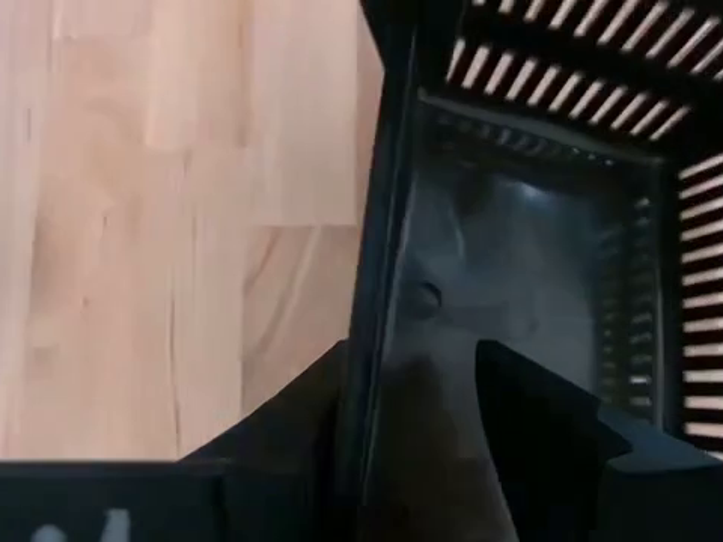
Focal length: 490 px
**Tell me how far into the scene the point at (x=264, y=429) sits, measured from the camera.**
65 mm.

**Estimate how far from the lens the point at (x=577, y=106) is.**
165 mm.

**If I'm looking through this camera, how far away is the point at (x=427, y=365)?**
156 mm.

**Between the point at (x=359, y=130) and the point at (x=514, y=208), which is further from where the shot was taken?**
The point at (x=359, y=130).

